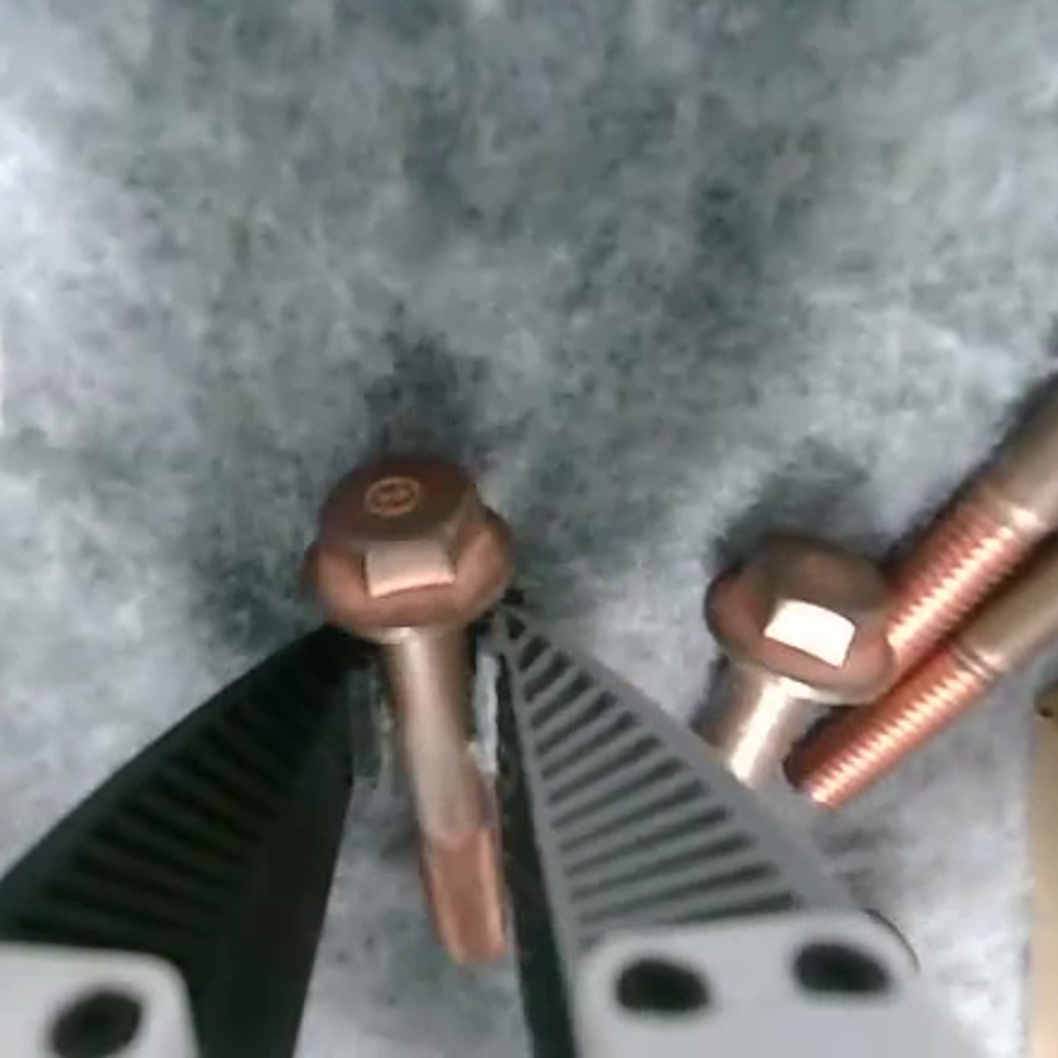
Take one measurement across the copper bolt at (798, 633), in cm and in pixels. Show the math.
Real size ≈ 2.3 cm
Edges: (718, 696), (877, 573)
Size in the image = √((877 − 718)² + (696 − 573)²) = 201 px
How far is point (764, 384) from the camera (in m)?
0.11
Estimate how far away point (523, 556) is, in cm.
11.6
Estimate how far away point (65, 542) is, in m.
0.10
